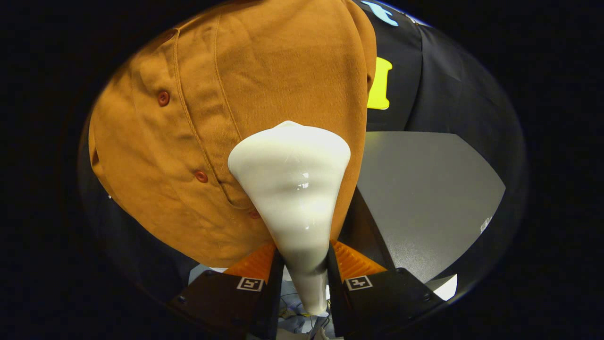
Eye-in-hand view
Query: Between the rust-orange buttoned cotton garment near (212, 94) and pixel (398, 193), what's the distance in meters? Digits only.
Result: 0.232
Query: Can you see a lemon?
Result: no
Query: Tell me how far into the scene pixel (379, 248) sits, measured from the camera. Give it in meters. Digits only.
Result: 0.137
